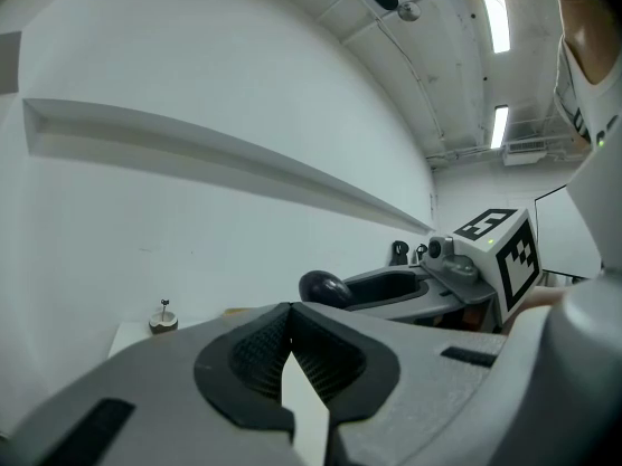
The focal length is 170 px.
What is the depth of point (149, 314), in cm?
49.9
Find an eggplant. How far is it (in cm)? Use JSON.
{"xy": [323, 289], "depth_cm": 13.0}
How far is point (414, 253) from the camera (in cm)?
238.0
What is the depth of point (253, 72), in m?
0.645
